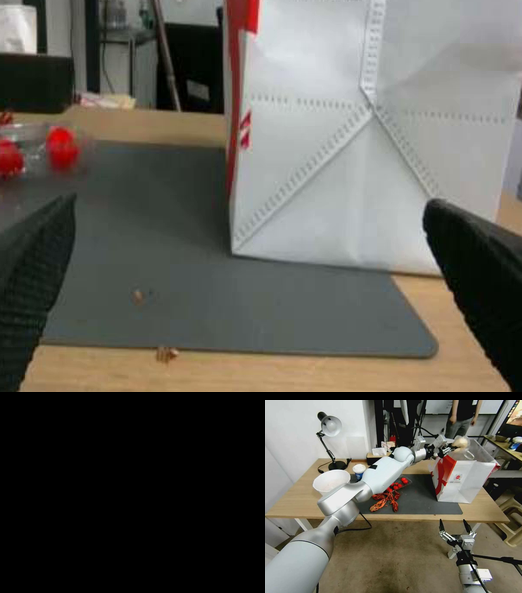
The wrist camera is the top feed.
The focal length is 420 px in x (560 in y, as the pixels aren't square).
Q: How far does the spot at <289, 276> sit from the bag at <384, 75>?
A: About 5.0in
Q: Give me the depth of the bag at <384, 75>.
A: About 11.9in
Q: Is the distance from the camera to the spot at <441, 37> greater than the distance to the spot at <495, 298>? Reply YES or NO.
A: YES
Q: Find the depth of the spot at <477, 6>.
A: About 11.5in
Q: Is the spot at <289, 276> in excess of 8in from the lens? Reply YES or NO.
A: YES
